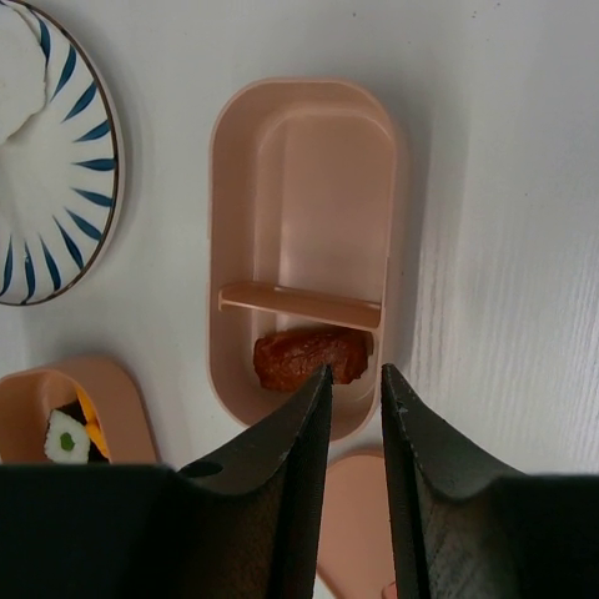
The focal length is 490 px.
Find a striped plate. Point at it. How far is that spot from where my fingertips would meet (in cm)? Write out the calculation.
Where the fingertips would meet: at (353, 370), depth ≈ 14.9 cm
Striped plate: at (45, 200), depth ≈ 33.5 cm
Ahead = object depth - fingertip depth = 33.5 - 14.9 = 18.6 cm
Right of the fingertips ≈ -21.8 cm
Down from the fingertips ≈ -9.2 cm
Straight-line distance = √(ahead² + right² + down²) = √(18.6² + (-21.8)² + (-9.2)²) = 30.1 cm
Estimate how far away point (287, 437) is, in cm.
8.9
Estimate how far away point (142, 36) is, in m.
0.300
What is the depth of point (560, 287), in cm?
25.5
